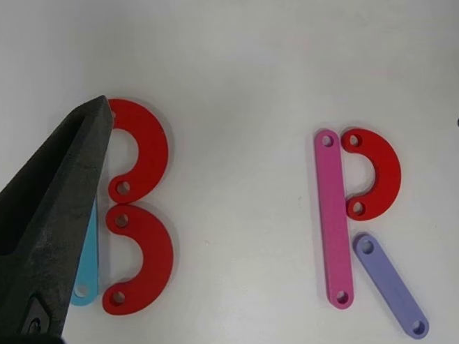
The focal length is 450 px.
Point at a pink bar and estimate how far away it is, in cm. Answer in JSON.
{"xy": [328, 162], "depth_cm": 33.5}
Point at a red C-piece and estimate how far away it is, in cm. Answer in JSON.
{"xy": [368, 204], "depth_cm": 33.8}
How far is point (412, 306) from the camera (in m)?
0.334
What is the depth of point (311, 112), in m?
0.344
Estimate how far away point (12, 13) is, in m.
0.317
